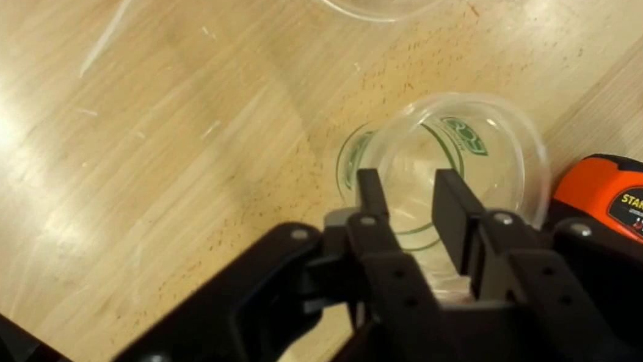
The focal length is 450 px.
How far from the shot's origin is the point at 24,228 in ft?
1.010

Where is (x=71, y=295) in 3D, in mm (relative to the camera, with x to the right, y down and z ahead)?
(-172, 79, 317)

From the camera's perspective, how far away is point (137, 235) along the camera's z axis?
1.030 feet

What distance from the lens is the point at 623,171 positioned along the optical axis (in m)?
0.289

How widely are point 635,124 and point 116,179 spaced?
1.233ft

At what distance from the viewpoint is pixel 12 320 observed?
12.46 inches

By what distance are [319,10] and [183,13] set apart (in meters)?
0.088

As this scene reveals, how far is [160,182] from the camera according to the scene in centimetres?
31.0

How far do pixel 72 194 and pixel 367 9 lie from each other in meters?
0.234

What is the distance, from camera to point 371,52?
307mm

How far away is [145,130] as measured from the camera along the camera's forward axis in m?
0.304

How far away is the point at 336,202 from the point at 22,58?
22.2 cm

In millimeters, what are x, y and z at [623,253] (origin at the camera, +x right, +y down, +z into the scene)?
(72, 17, 104)

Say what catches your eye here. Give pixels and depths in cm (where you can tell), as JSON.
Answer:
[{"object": "wooden tabletop", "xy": [101, 146], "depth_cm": 30.3}, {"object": "lone clear cup", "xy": [378, 0]}]

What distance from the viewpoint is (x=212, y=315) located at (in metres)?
0.088
